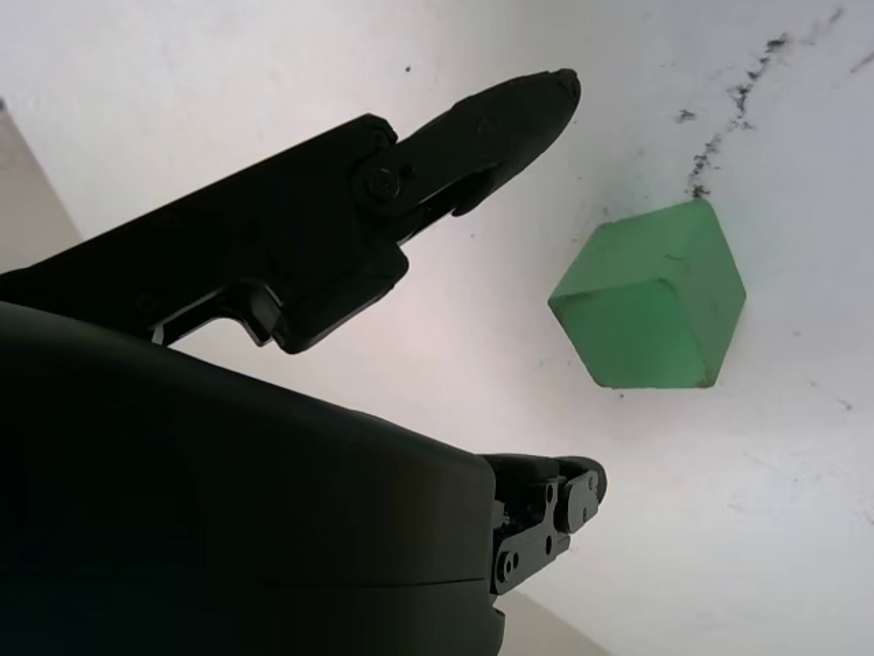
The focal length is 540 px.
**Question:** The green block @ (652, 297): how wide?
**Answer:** Probably around 6.9 centimetres.

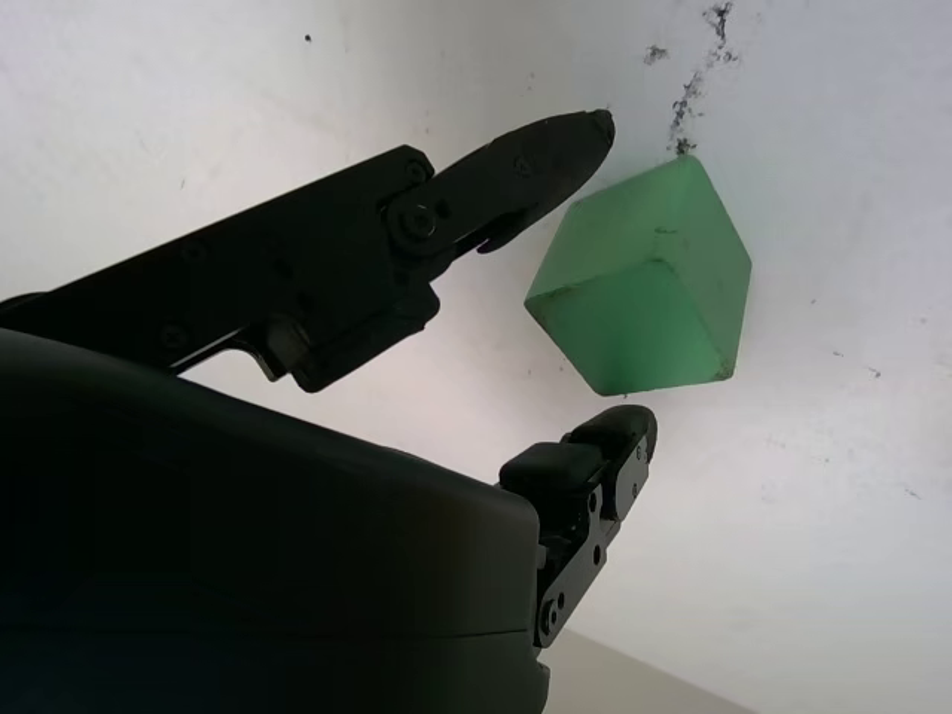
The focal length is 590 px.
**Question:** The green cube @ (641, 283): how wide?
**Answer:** Probably around 6.8 centimetres.

